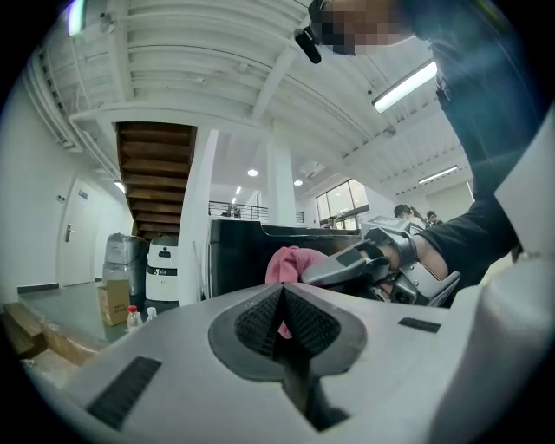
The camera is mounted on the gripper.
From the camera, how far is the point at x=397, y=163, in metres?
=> 2.36 m
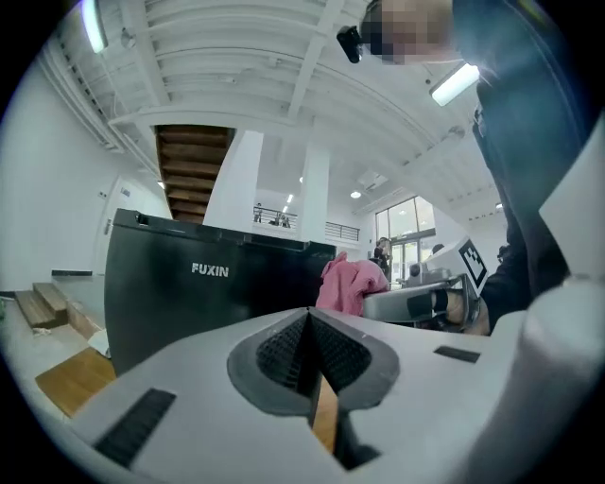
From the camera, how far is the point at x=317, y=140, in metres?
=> 1.39 m
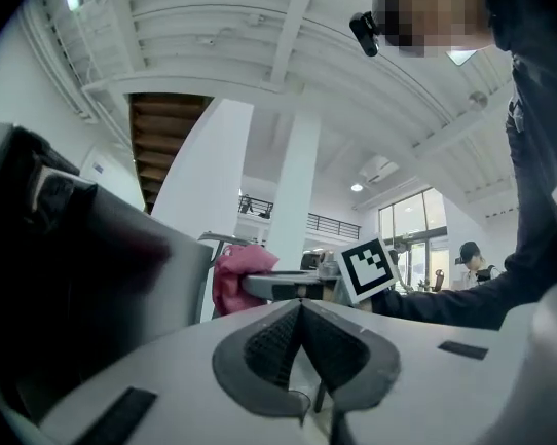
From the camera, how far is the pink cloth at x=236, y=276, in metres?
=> 0.20 m
